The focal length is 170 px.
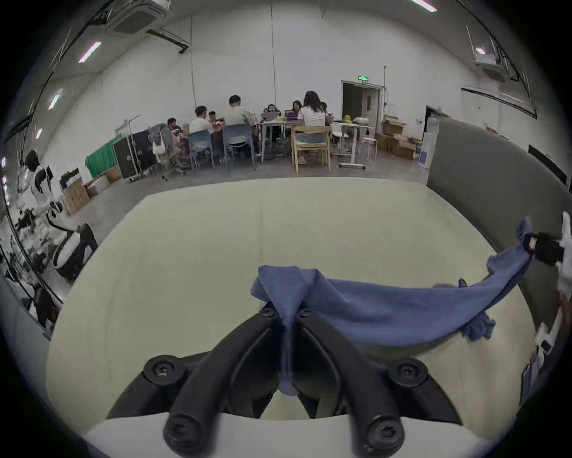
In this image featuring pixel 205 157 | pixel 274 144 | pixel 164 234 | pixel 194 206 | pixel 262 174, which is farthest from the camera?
pixel 274 144

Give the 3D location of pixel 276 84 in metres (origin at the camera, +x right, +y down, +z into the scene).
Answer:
(-0.271, -4.316, 3.806)

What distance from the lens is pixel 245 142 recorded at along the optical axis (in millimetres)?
2417

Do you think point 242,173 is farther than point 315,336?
Yes

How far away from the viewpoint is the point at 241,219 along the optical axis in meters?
0.614

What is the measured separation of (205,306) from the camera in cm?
33.6

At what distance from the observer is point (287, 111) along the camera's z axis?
2.558 metres

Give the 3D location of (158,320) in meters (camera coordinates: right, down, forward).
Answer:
(-0.304, 0.216, 0.290)

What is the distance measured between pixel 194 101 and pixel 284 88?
2838mm

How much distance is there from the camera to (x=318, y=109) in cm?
197.1

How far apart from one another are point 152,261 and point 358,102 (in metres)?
6.949

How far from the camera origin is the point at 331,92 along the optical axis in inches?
156.95

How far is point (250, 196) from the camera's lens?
0.761 metres

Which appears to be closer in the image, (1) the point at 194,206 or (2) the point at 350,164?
(1) the point at 194,206

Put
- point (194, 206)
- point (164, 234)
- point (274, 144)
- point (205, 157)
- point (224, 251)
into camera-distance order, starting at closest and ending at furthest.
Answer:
point (224, 251), point (164, 234), point (194, 206), point (205, 157), point (274, 144)

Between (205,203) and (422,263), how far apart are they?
901 millimetres

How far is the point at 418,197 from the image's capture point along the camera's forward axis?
2.430ft

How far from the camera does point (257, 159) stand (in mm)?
3146

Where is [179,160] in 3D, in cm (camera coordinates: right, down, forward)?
(-221.5, -143.7, 287.6)

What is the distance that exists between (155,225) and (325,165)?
2.768m

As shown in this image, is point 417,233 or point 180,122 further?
point 180,122

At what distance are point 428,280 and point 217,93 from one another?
19.938ft

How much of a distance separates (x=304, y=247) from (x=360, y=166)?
2721 millimetres
